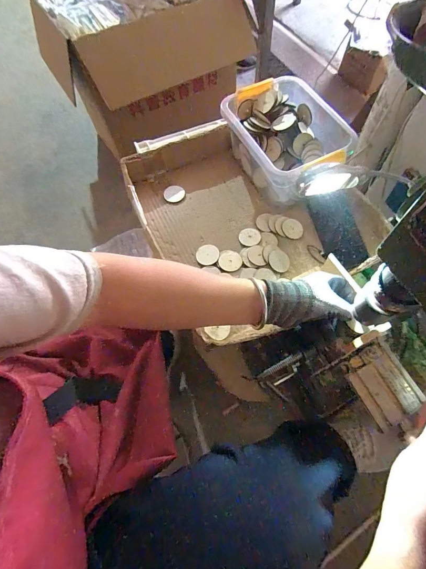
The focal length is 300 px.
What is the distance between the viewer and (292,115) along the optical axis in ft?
1.813

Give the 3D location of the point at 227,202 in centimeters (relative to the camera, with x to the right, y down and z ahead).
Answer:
(3.4, -17.4, 61.2)

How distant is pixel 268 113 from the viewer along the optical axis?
22.09 inches

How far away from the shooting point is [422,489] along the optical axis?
0.258 m

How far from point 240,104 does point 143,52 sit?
73.4 cm

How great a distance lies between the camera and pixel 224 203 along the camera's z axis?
2.005 ft

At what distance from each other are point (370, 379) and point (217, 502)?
295mm

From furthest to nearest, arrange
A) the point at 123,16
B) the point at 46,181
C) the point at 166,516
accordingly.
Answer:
1. the point at 46,181
2. the point at 123,16
3. the point at 166,516

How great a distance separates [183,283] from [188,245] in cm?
24.4

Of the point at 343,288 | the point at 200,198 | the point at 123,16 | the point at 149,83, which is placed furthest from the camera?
the point at 149,83

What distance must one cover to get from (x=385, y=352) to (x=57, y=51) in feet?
4.715

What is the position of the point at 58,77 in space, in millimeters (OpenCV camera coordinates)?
(-625, -847, 1220)

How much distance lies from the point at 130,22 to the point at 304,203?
95.7 cm

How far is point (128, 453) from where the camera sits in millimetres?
447

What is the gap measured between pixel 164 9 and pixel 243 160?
31.60 inches

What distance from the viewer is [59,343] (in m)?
0.530

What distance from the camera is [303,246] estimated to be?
1.826ft

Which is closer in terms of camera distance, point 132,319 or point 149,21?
point 132,319

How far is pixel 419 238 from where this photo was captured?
23.0 cm

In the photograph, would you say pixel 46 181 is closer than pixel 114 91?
No

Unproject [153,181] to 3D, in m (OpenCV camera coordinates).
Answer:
(-0.129, -0.227, 0.652)

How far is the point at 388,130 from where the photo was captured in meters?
0.829

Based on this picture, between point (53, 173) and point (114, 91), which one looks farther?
point (53, 173)
